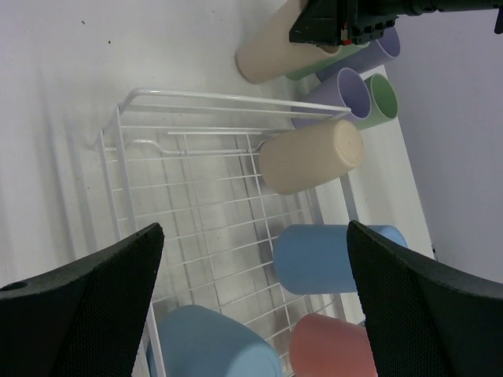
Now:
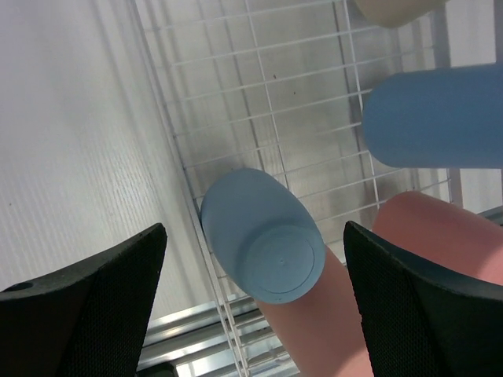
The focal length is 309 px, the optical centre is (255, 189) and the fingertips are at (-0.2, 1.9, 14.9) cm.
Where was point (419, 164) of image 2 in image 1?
[314, 290]
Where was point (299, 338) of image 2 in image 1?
out of view
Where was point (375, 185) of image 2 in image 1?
[286, 311]
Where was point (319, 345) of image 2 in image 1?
out of view
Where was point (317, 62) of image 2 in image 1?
[235, 218]
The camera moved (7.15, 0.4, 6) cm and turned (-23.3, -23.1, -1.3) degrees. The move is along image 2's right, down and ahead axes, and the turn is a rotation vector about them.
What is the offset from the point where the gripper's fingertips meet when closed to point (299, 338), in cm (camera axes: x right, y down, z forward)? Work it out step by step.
Match in image 1: out of view, so can't triangulate
Estimated depth ≈ 19.7 cm
Right of the camera = (x - centre x) · depth / focal length = (299 - 255) · 19.7 / 309 = 2.8 cm
Down from the camera = (y - centre y) · depth / focal length = (338 - 189) · 19.7 / 309 = 9.5 cm
From the fingertips = (right, down, depth) - fingertips = (2.8, 9.5, 19.7) - (-0.2, 1.9, 14.9) = (3.0, 7.6, 4.8) cm
Would the fingertips close on that exact spot? no
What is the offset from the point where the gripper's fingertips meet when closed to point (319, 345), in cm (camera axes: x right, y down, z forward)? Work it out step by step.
Match in image 1: out of view, so can't triangulate
Estimated depth ≈ 18.1 cm
Right of the camera ≈ 3.8 cm
Down from the camera ≈ 9.3 cm
From the fingertips = (right, down, depth) - fingertips = (3.8, 9.3, 18.1) - (-0.2, 1.9, 14.9) = (4.0, 7.4, 3.2) cm
Would the fingertips close on that exact spot? no
